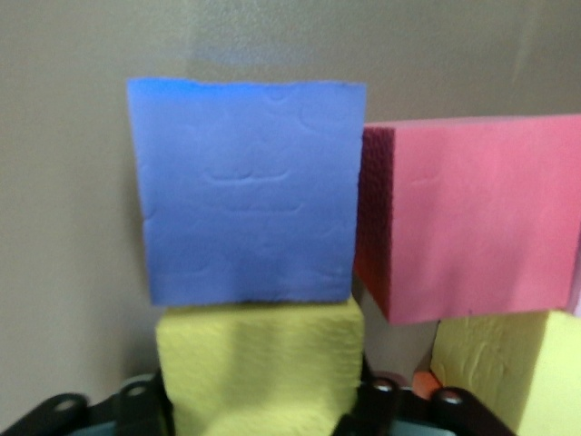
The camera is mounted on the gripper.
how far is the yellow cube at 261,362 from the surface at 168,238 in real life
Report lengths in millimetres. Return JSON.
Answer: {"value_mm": 45}
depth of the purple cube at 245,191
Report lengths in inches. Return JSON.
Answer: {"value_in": 3.6}
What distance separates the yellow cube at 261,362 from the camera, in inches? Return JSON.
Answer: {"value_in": 4.0}
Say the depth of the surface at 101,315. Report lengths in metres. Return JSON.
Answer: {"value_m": 0.161}
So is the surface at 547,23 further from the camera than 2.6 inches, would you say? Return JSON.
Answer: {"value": true}
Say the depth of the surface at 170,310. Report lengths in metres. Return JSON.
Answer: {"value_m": 0.103}
